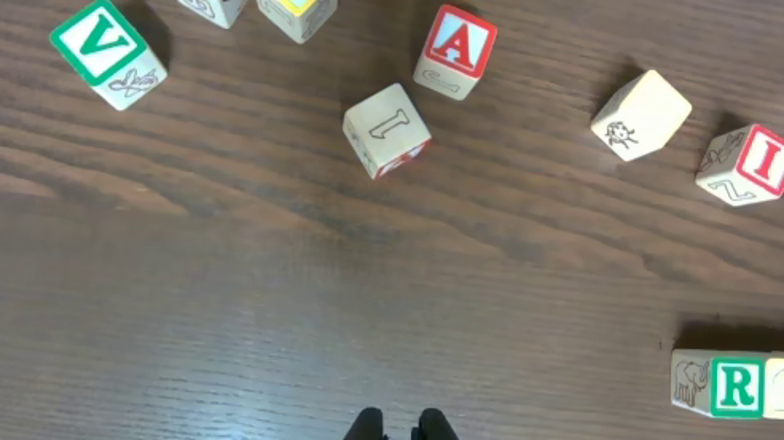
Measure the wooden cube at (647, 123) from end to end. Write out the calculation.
Real size: about 3.5 cm
Opposite edges: (617, 93), (667, 143)
Apparent size = sqrt((667 - 617)^2 + (143 - 93)^2) = 71 px
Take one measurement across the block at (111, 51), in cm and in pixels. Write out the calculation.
Real size: about 3.1 cm
Opposite edges: (82, 78), (136, 30)
Apparent size = sqrt((136 - 82)^2 + (78 - 30)^2) = 72 px
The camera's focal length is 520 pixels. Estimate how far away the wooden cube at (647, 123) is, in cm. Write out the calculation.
Distance from the camera = focal length * real size / apparent size = 520 * 3.5 / 71 = 25.6 cm
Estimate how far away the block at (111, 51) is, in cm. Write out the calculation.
Distance from the camera = focal length * real size / apparent size = 520 * 3.1 / 72 = 22.4 cm
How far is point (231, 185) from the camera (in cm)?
25.4
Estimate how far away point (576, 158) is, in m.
0.28
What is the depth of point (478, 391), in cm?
26.6
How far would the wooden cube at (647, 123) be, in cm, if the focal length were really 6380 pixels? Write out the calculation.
Distance from the camera = focal length * real size / apparent size = 6380 * 3.5 / 71 = 314.5 cm
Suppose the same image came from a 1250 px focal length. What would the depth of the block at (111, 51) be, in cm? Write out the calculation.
Distance from the camera = focal length * real size / apparent size = 1250 * 3.1 / 72 = 53.8 cm
